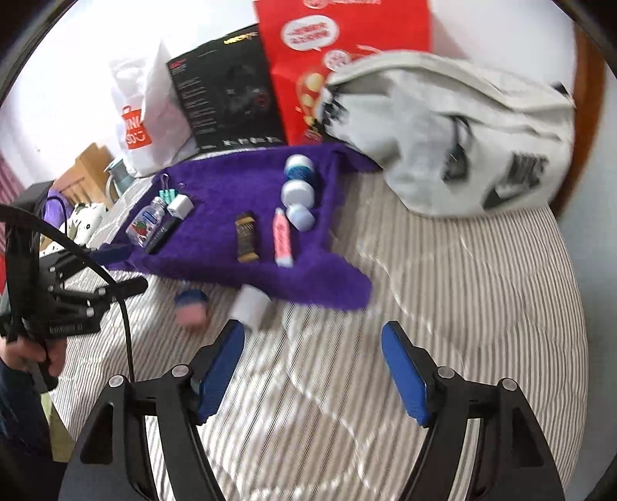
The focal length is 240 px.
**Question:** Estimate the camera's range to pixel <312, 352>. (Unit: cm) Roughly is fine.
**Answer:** 19 centimeters

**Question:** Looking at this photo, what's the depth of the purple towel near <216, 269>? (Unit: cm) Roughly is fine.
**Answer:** 21 centimeters

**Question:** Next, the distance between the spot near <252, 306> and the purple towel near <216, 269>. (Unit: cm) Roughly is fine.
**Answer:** 5 centimeters

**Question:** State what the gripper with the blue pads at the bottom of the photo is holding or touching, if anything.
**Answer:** Nothing; its jaws are open and empty.

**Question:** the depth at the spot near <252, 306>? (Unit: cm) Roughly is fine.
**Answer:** 19 centimeters

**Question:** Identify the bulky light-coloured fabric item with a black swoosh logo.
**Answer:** It is a light grey Nike bag.

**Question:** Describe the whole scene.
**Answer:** A purple cloth is spread on a striped, quilted surface, with small bottles, tubes and other little items on and around it. A light grey bag, a red bag, a black package and a white plastic bag stand along the back. Black gripper jaws with blue pads reach in from the bottom, and a hand holds another black device at the left.

